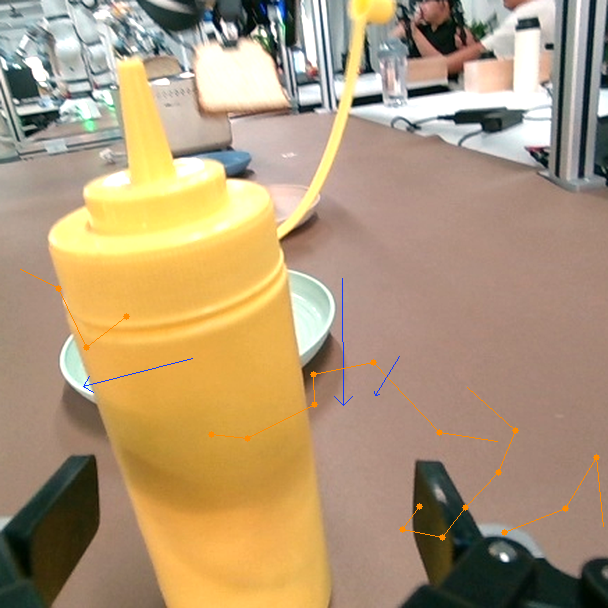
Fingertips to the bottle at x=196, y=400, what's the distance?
Approx. 4.7 centimetres

